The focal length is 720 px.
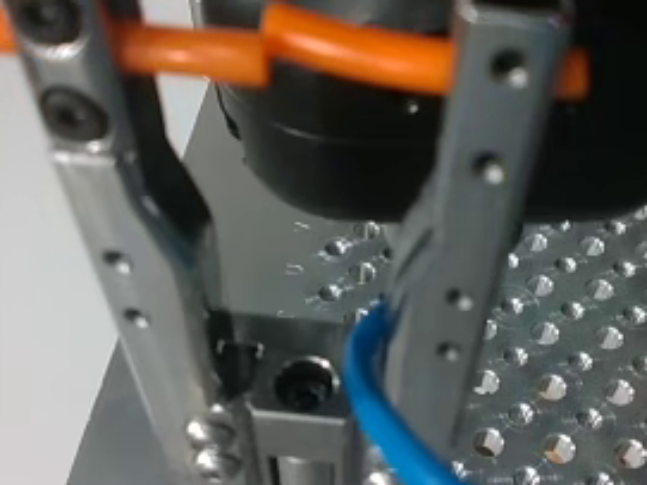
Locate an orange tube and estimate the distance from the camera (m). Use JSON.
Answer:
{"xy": [356, 56], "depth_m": 0.046}

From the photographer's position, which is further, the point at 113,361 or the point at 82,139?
the point at 113,361

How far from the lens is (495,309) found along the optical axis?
0.231 m

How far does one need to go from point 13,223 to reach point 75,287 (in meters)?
0.041

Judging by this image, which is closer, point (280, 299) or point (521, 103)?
point (521, 103)

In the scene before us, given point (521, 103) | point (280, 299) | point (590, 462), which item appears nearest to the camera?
point (521, 103)

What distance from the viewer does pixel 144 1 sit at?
1.300ft

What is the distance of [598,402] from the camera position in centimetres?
20.8

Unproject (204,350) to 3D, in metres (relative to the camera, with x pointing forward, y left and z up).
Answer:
(0.068, 0.011, -0.010)

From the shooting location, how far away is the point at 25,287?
0.245 m

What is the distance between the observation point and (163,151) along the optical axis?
0.056 metres

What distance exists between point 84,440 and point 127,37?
7.13 inches

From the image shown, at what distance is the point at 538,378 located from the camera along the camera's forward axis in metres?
0.214

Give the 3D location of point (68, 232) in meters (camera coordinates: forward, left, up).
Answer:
(0.263, 0.088, 0.003)

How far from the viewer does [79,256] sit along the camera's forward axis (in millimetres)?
254

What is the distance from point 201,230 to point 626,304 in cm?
20.4

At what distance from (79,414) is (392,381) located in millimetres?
167

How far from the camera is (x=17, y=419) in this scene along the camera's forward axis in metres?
0.212
